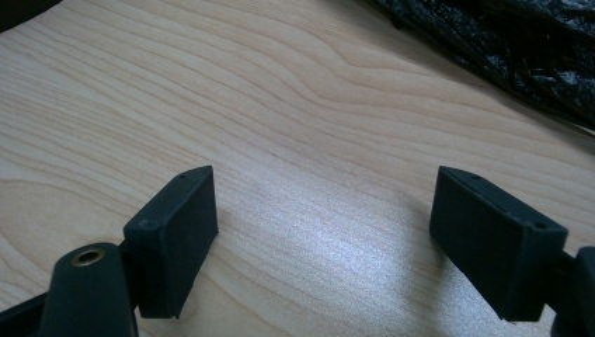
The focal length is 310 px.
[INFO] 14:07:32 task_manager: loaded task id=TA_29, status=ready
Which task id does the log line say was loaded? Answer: The loaded task id is TA_29.
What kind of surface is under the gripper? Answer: It is a light-coloured surface with a wood-grain pattern.
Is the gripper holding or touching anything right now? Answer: No, nothing is between its fingers.
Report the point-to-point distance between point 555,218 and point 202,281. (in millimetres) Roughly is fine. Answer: 124 millimeters
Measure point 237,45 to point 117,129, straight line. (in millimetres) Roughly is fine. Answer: 68 millimeters
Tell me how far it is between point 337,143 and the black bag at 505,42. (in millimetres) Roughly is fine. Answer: 86 millimeters
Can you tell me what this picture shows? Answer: Two dark gripper fingers are spread apart over a pale wood-grain surface, with a shiny, crinkled black plastic item at the upper right.
